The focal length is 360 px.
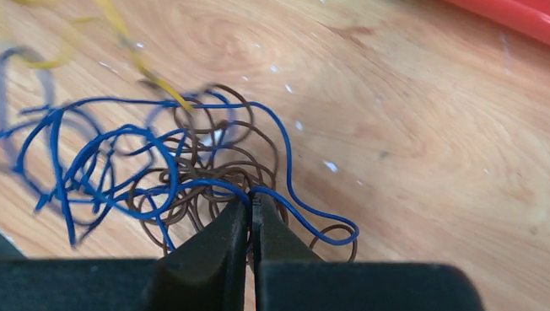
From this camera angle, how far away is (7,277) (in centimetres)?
3.2

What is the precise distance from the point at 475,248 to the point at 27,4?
0.30m

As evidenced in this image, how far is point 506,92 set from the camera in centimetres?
17.0

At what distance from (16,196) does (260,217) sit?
183 mm

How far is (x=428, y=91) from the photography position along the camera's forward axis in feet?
0.58

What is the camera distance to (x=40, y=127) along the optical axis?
21.8 cm

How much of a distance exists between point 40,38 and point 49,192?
10.2 centimetres

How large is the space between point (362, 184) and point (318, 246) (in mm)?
36

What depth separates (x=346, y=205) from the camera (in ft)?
0.58

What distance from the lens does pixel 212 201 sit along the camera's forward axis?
0.583 feet

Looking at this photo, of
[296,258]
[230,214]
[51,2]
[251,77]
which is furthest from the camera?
[51,2]

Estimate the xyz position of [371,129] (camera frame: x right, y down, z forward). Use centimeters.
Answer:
(4.7, -1.3, 17.9)

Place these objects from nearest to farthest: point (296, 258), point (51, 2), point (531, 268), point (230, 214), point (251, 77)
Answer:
point (296, 258) → point (230, 214) → point (531, 268) → point (251, 77) → point (51, 2)

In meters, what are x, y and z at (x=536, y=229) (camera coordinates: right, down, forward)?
(0.114, 0.032, 0.158)

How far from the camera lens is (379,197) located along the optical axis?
0.17 m

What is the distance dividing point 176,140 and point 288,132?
2.41 inches

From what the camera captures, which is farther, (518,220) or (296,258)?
(518,220)

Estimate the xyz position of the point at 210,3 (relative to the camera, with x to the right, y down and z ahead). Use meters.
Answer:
(-0.038, -0.089, 0.209)

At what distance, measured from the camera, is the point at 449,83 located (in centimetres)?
17.6

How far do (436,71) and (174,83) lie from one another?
5.49 inches

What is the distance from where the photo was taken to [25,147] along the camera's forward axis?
0.22m

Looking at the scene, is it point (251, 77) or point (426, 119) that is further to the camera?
point (251, 77)

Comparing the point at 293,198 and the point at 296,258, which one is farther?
the point at 293,198
